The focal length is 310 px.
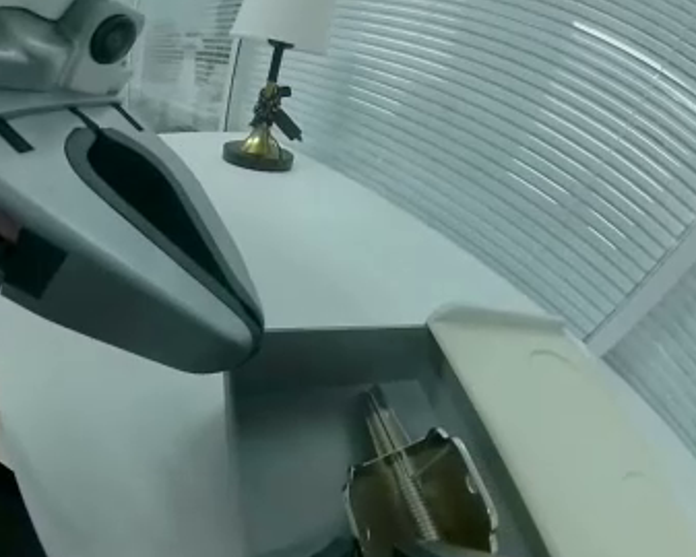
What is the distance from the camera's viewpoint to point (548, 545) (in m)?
0.09

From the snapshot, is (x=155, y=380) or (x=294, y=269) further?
(x=294, y=269)

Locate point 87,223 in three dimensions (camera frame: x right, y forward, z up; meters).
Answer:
(-0.064, 0.068, 0.017)

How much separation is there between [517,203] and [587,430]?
41.3 cm

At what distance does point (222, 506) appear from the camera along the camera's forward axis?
0.403ft

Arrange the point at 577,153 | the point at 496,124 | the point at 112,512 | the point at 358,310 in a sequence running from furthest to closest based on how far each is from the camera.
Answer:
the point at 496,124 > the point at 577,153 > the point at 358,310 > the point at 112,512

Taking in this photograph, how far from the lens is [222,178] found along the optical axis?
493 mm

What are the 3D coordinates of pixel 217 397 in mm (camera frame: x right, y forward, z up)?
(-82, 176, -70)

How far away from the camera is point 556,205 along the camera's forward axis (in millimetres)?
437

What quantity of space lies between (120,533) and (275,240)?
0.32 meters

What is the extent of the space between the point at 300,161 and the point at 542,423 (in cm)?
65.6

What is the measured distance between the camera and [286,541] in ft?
0.38

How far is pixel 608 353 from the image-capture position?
401mm

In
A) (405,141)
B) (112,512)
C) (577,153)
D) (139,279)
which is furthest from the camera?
(405,141)

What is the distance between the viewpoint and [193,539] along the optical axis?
105 mm

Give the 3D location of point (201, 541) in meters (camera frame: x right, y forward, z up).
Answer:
(-0.074, 0.105, -0.118)

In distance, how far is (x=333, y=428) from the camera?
17.3 cm

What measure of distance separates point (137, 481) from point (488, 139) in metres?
0.60

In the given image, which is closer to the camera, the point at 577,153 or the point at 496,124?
the point at 577,153

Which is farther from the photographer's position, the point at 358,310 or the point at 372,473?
the point at 358,310

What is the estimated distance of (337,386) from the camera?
197 mm

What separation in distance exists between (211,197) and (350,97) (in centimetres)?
38.8

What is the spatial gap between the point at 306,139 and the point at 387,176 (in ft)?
0.79
